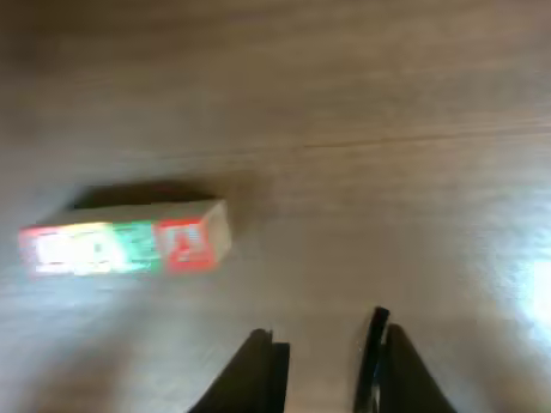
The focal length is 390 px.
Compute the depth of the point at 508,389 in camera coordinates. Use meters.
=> 0.230 meters
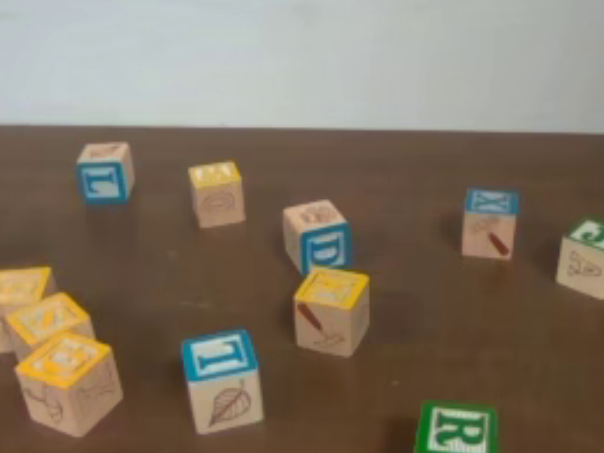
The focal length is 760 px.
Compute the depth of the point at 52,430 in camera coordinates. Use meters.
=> 0.352 meters
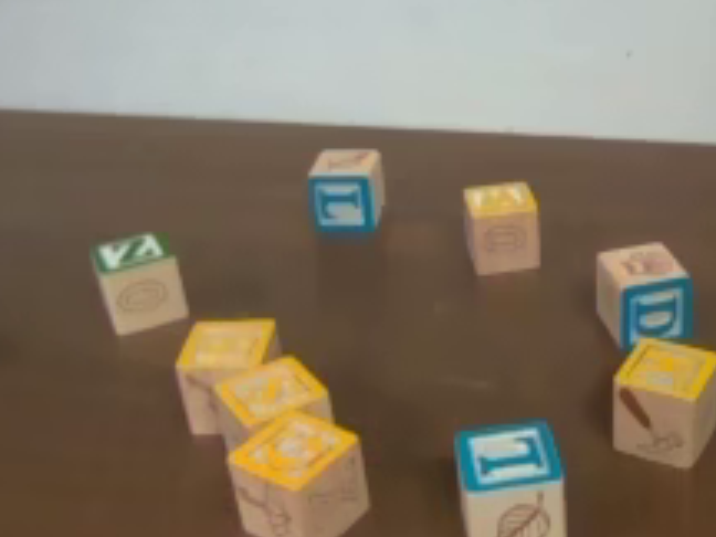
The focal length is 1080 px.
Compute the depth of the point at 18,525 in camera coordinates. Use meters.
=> 0.393 meters
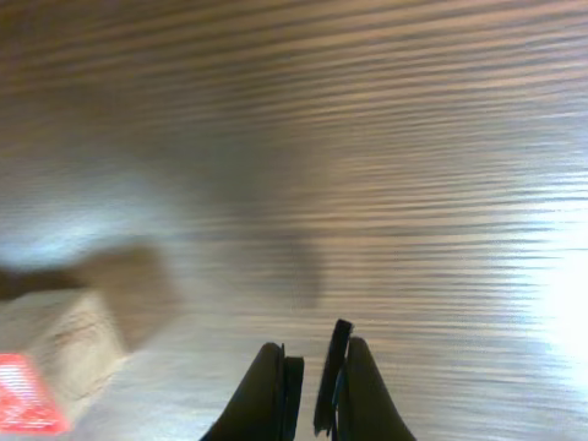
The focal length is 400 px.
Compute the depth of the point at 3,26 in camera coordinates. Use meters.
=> 0.097 meters
